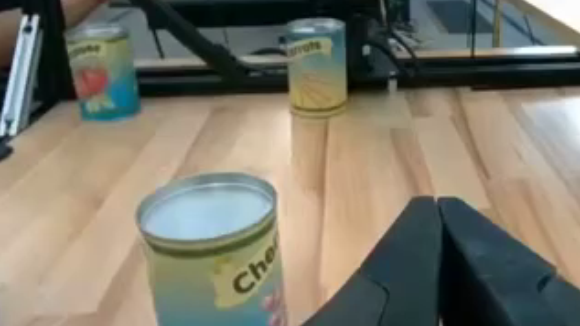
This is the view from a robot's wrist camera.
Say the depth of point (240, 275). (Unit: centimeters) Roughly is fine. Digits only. 28
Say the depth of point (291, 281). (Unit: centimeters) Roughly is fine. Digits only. 40
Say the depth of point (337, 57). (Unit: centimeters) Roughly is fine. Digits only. 65
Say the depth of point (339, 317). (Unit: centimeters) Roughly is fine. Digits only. 6
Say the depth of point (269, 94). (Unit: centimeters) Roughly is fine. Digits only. 75
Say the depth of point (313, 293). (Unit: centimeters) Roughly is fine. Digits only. 39
